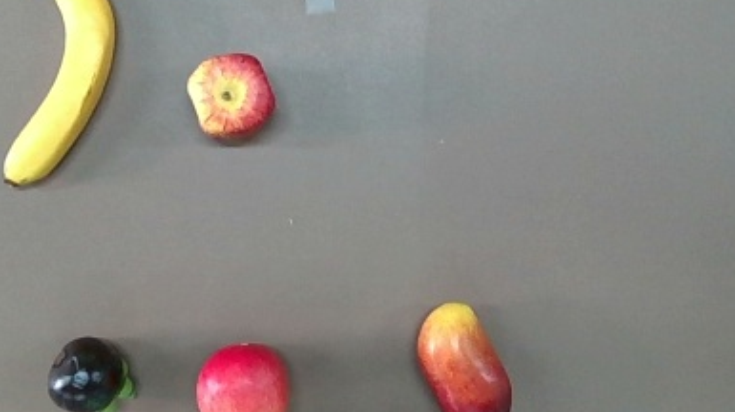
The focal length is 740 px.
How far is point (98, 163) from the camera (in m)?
0.632
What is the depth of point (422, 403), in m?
0.658
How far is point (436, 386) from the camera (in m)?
0.620
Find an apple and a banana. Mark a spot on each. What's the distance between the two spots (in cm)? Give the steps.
Apple: at (230, 86), depth ≈ 56.7 cm
Banana: at (42, 144), depth ≈ 59.6 cm
Offset in the image plane ≈ 16.1 cm
Depth offset = 59.6 - 56.7 = 2.9 cm
Straight-line distance = sqrt(offset in the image plane^2 + depth offset^2) = sqrt(16.1^2 + 2.9^2) = 16.4 cm
